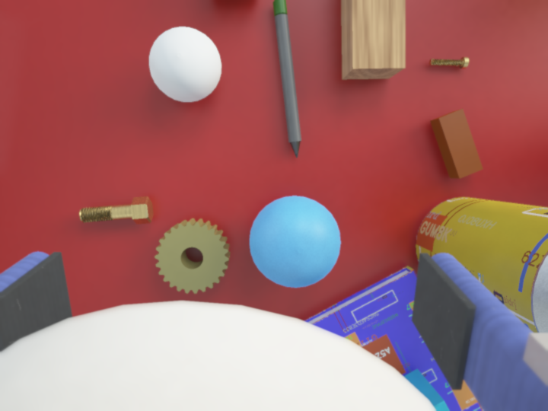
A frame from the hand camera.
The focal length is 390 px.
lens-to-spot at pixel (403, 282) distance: 26.6cm
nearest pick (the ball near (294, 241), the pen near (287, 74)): The ball
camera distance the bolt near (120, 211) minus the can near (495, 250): 6.3cm
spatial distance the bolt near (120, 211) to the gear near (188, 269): 5.7cm
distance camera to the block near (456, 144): 25.8cm
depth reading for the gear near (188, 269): 24.9cm
